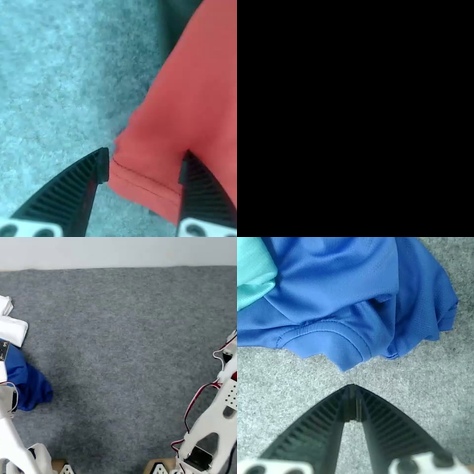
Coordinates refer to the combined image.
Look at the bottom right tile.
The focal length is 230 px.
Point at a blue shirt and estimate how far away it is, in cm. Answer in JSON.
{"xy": [354, 295], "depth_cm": 14.7}
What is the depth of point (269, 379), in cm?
21.4
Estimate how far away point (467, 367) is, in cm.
19.1
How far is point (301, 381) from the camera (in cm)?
21.0
